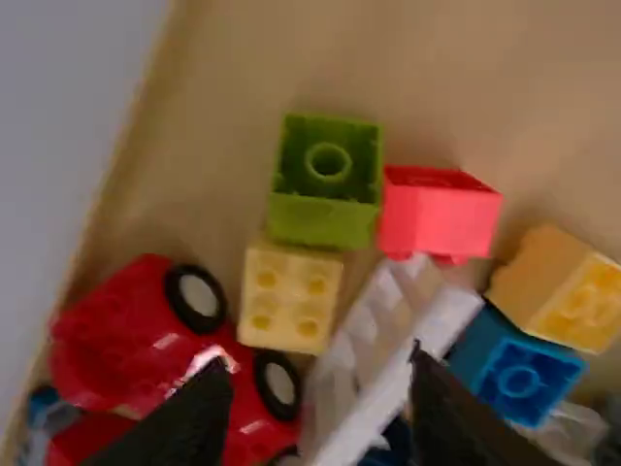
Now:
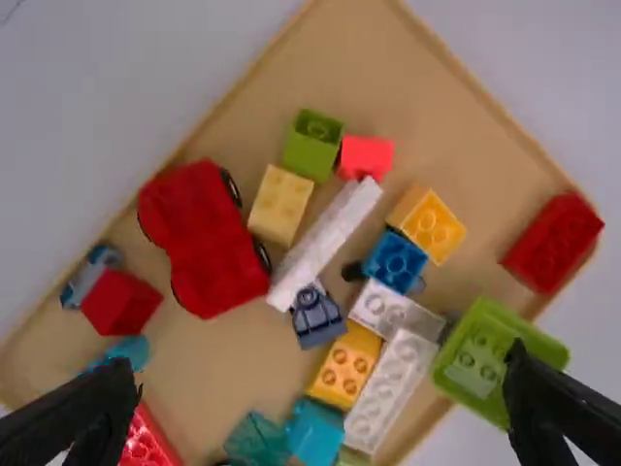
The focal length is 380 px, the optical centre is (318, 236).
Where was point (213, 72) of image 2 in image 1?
[105, 73]
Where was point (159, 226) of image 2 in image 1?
[97, 388]
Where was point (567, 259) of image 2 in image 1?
out of view
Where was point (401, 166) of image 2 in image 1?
[508, 180]
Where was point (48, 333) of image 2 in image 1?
out of view
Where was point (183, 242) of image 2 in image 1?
[144, 401]
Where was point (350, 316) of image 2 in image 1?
hidden
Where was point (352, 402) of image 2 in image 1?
out of view
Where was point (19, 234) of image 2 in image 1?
out of view
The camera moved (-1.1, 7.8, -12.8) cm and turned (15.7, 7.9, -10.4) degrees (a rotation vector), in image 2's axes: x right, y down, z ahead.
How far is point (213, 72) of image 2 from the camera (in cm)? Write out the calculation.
In image 1: (105, 73)
Lens distortion: small
Corrected for the turn = (105, 73) rotated by (-15.7, -7.9, 10.4) degrees = (79, 138)
Parallax in x = 79 − 213 = -134 px
Pixels from centre = 79 − 318 = -239 px
Depth = (focal length × move right − pixels from centre × move ahead) / parallax = (380 × (-1.1) − (-239) × (-12.8)) / (-134) = (-418 − 3059.2) / (-134) = -3477.2 / (-134) = 25.9 cm
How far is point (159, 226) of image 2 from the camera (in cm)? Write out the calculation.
In image 1: (97, 388)
Lens distortion: small
Corrected for the turn = (97, 388) rotated by (-15.7, -7.9, 10.4) degrees = (-68, 490)
Parallax in y = 490 − 226 = 264 px
Pixels from centre = 490 − 236 = 254 px
Depth = (focal length × move down − pixels from centre × move ahead) / parallax = (380 × 7.8 − 254 × (-12.8)) / 264 = (2964 − (-3251.2)) / 264 = 6215.2 / 264 = 23.5 cm
